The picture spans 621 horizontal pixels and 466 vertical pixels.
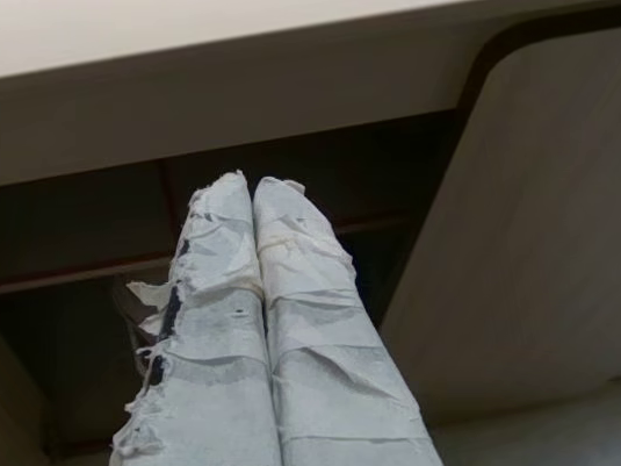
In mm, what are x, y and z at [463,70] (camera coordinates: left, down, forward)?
(-86, -93, 456)

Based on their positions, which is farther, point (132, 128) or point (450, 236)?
point (450, 236)

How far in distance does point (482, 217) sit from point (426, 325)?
0.688 ft

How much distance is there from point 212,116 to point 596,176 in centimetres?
31.4

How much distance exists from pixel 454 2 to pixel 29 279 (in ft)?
1.72

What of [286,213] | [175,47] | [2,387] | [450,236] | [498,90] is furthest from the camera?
[2,387]

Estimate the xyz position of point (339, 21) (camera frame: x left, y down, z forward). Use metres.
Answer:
(-0.012, -0.101, 0.370)

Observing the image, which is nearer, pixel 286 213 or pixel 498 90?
pixel 286 213

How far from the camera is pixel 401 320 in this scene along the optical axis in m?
0.76

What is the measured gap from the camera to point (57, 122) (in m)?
0.39

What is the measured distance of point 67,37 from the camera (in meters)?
0.35

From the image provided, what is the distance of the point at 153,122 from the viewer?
1.342 ft

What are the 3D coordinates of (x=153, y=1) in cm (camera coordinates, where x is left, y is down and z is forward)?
(7.8, -11.4, 36.7)

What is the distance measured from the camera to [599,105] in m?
0.51

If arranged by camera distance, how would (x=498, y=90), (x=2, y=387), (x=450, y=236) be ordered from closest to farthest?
(x=498, y=90)
(x=450, y=236)
(x=2, y=387)

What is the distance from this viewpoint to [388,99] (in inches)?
18.24

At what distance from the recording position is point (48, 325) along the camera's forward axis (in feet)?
3.08

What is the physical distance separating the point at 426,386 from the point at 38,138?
0.70 meters

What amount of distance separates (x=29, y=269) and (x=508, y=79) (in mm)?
498

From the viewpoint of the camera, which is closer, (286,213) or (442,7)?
(286,213)

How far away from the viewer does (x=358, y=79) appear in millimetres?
431

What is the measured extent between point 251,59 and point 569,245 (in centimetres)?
41.2

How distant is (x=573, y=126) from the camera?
1.713 ft
